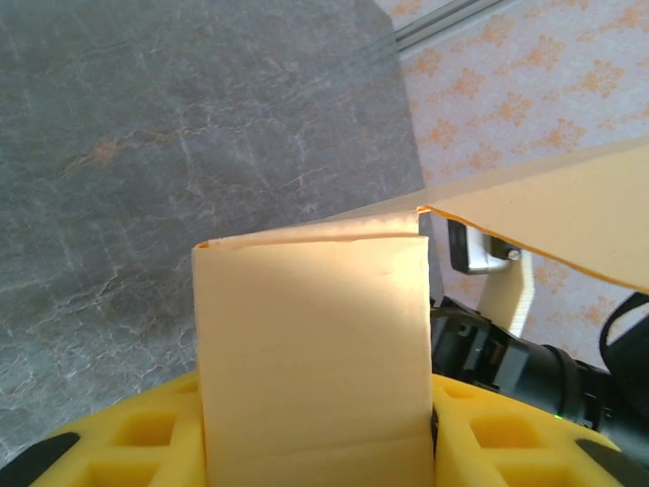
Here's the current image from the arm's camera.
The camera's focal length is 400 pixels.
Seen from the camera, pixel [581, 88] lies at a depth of 0.611 meters.
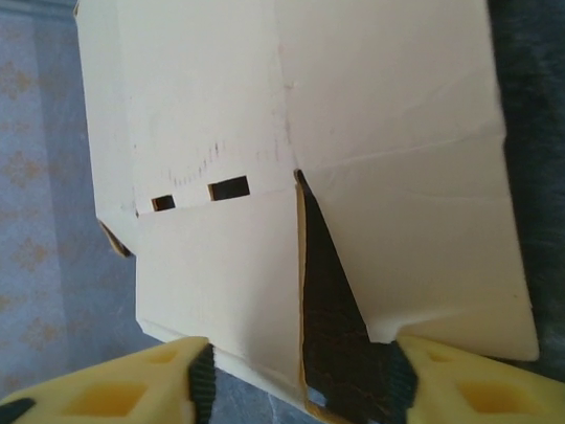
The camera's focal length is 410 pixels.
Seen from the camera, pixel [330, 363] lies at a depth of 0.124 meters.
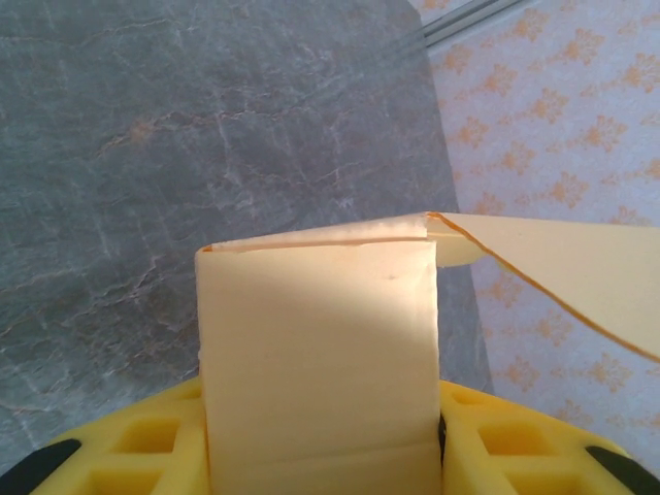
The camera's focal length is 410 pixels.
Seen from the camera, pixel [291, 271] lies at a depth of 0.064 meters.
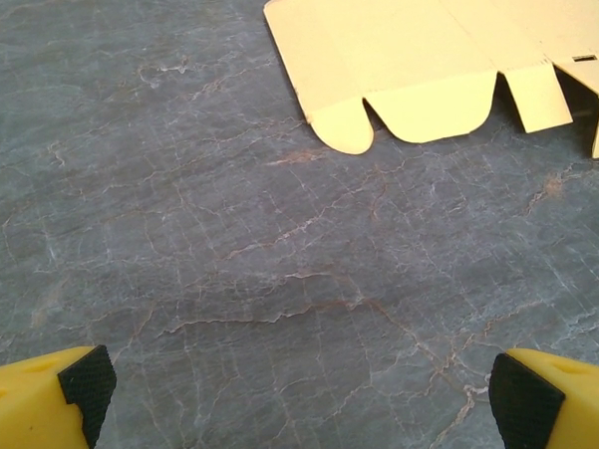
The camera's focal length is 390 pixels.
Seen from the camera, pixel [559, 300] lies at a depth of 0.211 meters.
